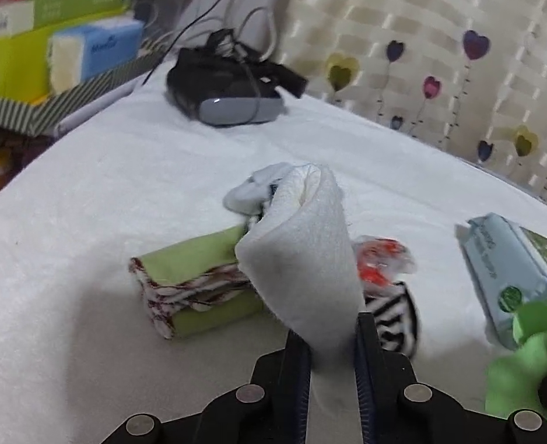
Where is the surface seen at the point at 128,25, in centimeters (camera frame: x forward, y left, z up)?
(41.7, 21.1, 26.8)

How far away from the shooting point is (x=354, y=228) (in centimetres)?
32.2

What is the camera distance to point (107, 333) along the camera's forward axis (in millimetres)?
185

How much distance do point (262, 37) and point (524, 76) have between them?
557 mm

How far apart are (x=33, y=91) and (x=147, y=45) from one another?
0.240 m

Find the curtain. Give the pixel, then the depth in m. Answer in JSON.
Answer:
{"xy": [534, 27], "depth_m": 0.485}

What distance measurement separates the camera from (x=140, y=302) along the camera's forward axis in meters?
0.208

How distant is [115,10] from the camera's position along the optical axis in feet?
1.490

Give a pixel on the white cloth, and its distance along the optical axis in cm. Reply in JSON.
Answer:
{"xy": [307, 260], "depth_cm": 9.2}

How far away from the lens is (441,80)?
25.68 inches

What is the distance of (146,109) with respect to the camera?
397 millimetres

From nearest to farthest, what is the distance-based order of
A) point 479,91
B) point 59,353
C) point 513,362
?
point 513,362, point 59,353, point 479,91

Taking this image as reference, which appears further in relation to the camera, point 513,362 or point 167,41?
point 167,41

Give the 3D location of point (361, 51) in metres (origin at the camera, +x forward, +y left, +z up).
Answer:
(0.607, -0.156, 0.322)

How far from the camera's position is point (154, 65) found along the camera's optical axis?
0.529 m

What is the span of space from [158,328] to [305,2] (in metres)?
0.555

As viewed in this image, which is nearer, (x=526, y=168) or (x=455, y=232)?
(x=455, y=232)

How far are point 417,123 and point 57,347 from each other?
2.467 feet

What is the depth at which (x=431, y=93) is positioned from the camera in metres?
0.667
